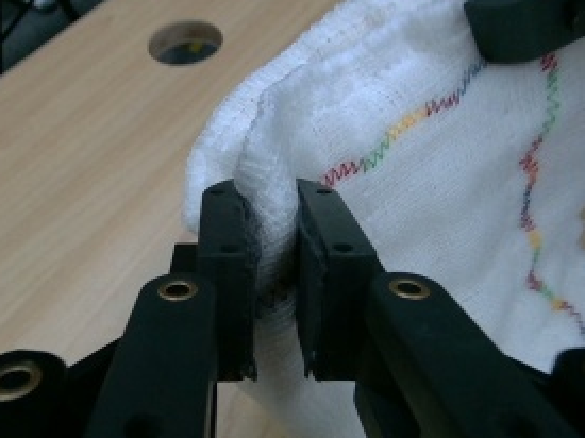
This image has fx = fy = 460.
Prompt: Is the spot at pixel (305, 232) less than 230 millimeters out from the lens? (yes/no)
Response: Yes

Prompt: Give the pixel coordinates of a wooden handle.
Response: I don't see any wooden handle in this image.

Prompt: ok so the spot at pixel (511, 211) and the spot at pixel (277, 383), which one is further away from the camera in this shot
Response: Of the spot at pixel (511, 211) and the spot at pixel (277, 383), the camera is farther from the spot at pixel (511, 211).

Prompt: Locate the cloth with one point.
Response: (424, 190)

